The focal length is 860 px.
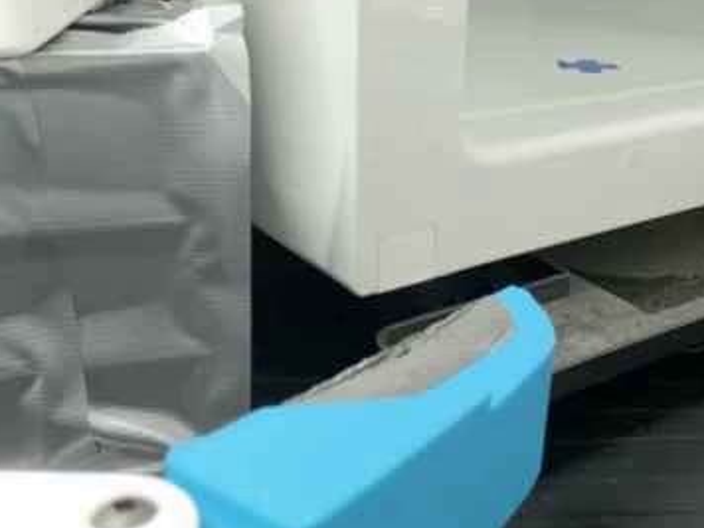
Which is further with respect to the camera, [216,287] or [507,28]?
[507,28]

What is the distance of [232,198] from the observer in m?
0.208

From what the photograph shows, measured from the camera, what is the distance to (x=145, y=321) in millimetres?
218

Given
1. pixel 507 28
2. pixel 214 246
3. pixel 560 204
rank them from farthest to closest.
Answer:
1. pixel 507 28
2. pixel 560 204
3. pixel 214 246

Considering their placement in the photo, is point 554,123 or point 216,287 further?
point 554,123

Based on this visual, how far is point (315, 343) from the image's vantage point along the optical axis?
0.912 feet

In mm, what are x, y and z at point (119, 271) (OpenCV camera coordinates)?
(-55, 2, 212)

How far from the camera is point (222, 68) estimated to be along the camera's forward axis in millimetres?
195

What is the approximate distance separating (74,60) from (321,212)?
7.7 centimetres

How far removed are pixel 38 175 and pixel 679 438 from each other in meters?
0.185

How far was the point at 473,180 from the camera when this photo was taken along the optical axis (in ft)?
0.783

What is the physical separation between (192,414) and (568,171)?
0.419 ft

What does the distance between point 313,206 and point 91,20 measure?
0.243ft

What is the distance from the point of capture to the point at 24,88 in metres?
0.190

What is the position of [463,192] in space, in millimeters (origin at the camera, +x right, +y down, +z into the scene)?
(31, -20, 238)

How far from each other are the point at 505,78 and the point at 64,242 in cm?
20.3

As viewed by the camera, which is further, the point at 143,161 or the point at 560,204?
the point at 560,204

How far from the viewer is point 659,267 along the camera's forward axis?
0.983ft

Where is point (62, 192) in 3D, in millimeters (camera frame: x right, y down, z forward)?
(-66, -17, 201)

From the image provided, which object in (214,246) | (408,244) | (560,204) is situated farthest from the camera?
(560,204)

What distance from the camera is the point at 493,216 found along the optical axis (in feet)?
0.808

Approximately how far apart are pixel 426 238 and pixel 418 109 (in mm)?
37

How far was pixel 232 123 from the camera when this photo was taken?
20.0 centimetres
